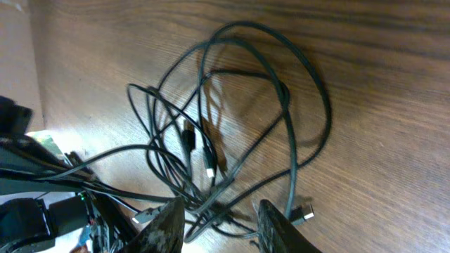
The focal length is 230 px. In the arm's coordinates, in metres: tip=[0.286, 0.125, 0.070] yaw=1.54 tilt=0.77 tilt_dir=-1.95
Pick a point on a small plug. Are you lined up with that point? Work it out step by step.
Small plug: pixel (302, 213)
Spot straight below the gripper: (304, 161)
Gap right in the image ≈ 0.003 m
Gap up in the image ≈ -0.038 m
Image right, in the arm's axes = (cos(yaw), sin(yaw)) = (cos(1.54), sin(1.54)) = (0.031, 1.000)
Image up, in the arm's axes = (-sin(yaw), cos(yaw)) = (-1.000, 0.031)
Move = gap right * image right + gap up * image up = 0.003 * (0.031, 1.000) + (-0.038) * (-1.000, 0.031) = (0.038, 0.002) m
Goal = tip + move = (0.286, 0.125) + (0.038, 0.002) = (0.324, 0.127) m
Distance to move = sqrt(0.038^2 + 0.002^2) = 0.038 m
Lined up (within 0.02 m)? 0.038 >= 0.02, so no
